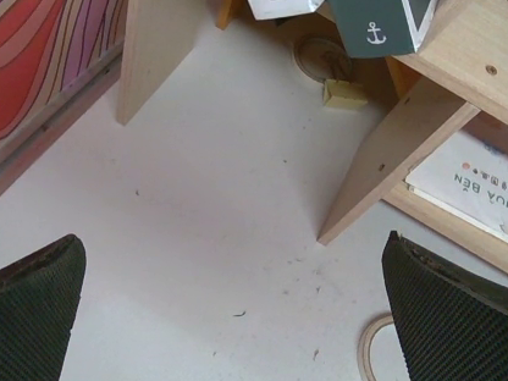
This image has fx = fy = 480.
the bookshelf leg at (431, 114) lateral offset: right 15.2 cm
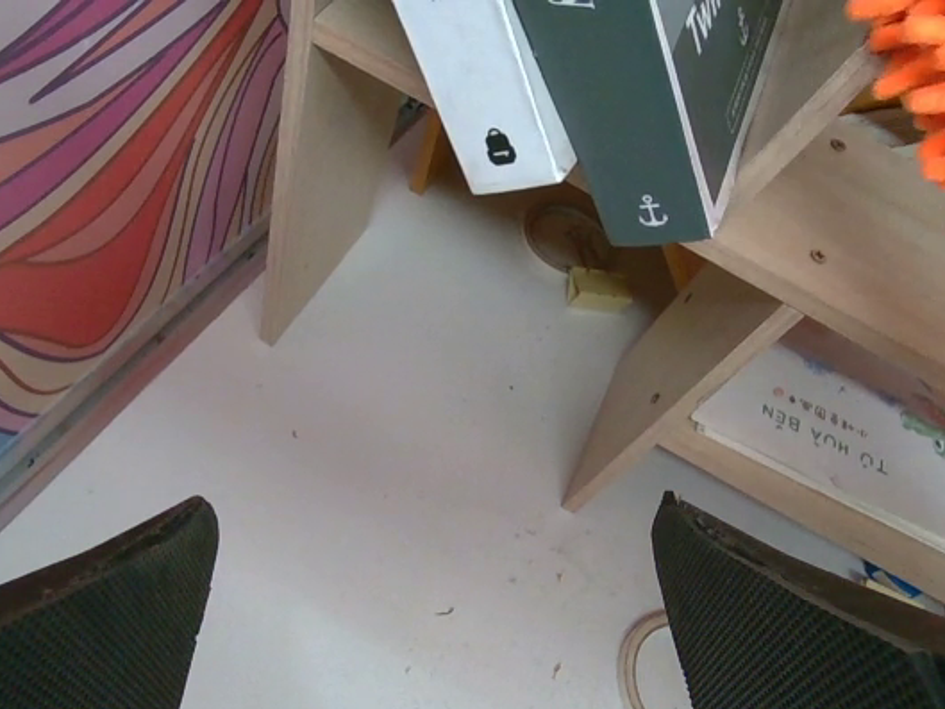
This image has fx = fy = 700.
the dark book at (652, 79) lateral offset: right 6.8 cm
